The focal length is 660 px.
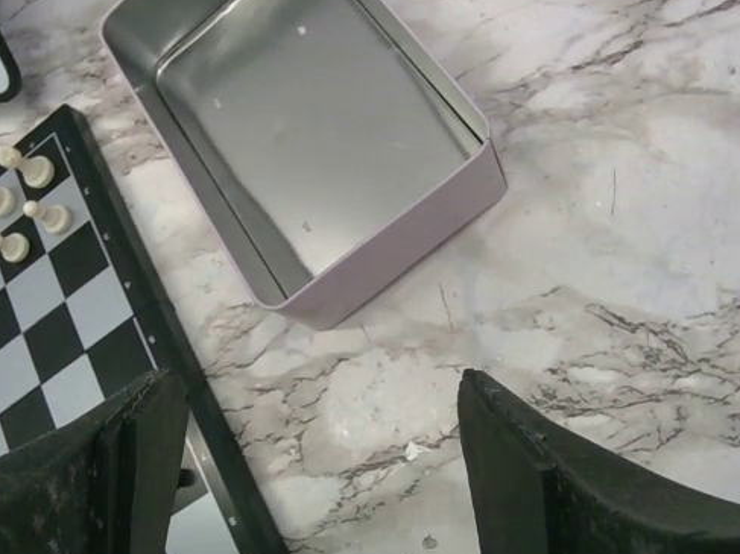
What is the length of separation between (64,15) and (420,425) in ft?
1.117

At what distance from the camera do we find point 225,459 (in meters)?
0.288

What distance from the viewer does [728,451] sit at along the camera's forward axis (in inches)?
9.54

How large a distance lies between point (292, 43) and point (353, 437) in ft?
0.671

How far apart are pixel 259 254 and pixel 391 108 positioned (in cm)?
9.4

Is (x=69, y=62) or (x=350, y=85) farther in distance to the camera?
(x=69, y=62)

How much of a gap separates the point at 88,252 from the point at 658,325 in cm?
27.3

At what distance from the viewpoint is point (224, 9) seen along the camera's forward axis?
1.194 ft

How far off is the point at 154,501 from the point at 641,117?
0.816 ft

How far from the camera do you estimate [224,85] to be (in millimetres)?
354

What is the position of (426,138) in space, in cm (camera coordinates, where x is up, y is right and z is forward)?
(6.4, 2.5, 30.9)

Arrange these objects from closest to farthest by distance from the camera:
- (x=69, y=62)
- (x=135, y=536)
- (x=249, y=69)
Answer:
(x=135, y=536) → (x=249, y=69) → (x=69, y=62)

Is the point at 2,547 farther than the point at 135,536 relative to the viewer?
No

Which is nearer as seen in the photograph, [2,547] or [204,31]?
[2,547]

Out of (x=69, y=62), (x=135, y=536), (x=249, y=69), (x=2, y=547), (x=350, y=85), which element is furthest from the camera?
(x=69, y=62)

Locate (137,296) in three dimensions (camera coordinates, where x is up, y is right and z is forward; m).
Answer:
(-0.010, -0.116, 0.322)

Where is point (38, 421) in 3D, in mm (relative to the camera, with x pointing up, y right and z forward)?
(-73, -168, 323)

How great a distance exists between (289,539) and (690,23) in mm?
281

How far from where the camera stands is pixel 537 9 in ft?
1.016

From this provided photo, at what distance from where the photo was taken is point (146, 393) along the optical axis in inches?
4.83

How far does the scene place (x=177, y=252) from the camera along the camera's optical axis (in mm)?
341

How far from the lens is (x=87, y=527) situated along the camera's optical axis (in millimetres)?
90

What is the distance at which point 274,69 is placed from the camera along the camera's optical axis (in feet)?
1.139
